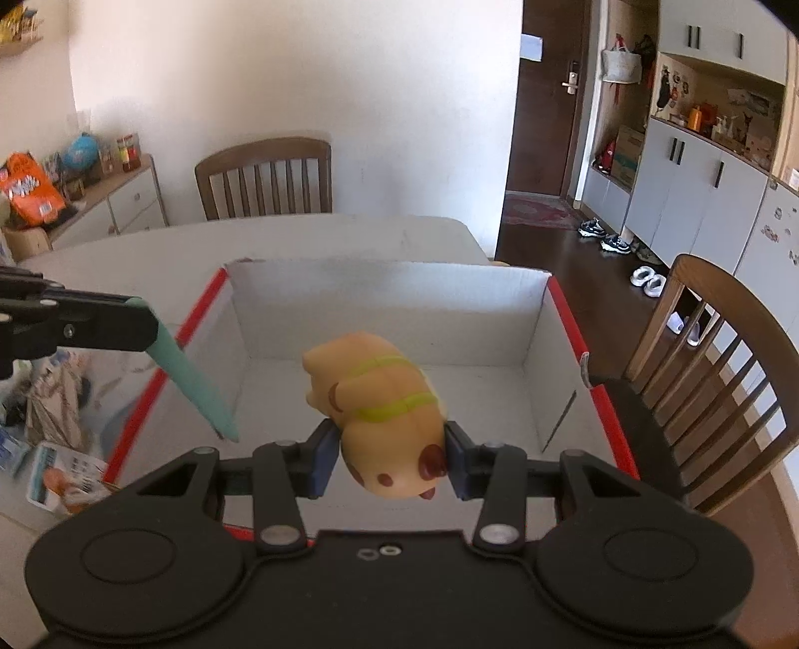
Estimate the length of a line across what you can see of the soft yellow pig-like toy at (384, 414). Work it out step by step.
Actual span ≈ 3.8 cm
Opposite edges: (341, 441), (430, 387)
Apparent span = √((430 − 341)² + (441 − 387)²) = 104 px
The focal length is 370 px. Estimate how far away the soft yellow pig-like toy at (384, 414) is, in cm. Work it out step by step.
Distance = focal length × actual span ÷ apparent span = 370 × 3.8 ÷ 104 = 13.5 cm
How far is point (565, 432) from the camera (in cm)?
23.8
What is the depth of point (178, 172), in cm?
111.9
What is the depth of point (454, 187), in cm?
122.8
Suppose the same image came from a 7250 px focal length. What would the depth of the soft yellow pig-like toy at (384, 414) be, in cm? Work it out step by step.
Distance = focal length × actual span ÷ apparent span = 7250 × 3.8 ÷ 104 = 264.9 cm
